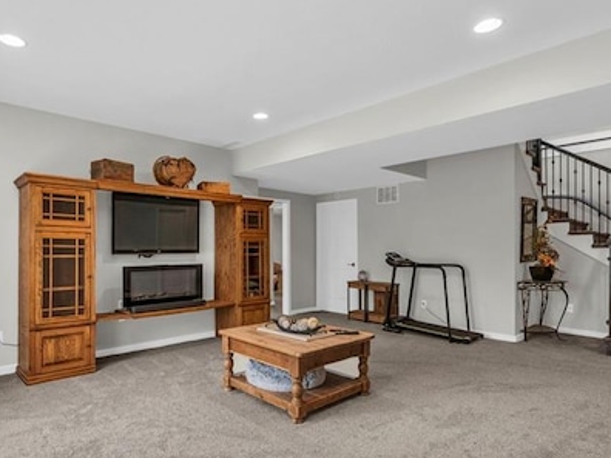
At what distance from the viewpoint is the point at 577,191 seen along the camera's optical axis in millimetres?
7239

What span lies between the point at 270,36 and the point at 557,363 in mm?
4231

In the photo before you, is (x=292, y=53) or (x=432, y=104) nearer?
(x=292, y=53)

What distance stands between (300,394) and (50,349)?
7.58 feet

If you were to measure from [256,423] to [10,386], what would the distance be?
2.22 meters

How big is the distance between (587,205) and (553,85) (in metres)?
4.60

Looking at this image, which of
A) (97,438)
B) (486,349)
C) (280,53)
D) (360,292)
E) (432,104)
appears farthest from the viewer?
(360,292)

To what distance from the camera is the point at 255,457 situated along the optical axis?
2.44 m

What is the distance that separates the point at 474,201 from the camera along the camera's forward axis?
6151 millimetres

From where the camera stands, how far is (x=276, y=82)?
3.64 m

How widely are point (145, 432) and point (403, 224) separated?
5.13 m

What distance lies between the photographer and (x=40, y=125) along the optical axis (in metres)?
4.09

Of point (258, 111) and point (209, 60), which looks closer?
point (209, 60)

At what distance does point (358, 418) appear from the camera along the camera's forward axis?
3.06 metres

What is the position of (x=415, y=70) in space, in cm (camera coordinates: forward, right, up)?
(352, 81, 120)

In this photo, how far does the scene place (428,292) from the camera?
6611mm

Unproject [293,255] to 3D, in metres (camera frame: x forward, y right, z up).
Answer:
(7.67, -0.23, -0.46)

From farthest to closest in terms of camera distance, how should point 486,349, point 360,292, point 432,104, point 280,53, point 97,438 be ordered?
point 360,292 → point 486,349 → point 432,104 → point 280,53 → point 97,438

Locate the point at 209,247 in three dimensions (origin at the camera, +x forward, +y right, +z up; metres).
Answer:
(5.44, -1.23, -0.24)

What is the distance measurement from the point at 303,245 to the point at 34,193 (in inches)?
193

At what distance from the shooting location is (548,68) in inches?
129

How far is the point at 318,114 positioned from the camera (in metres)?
4.56
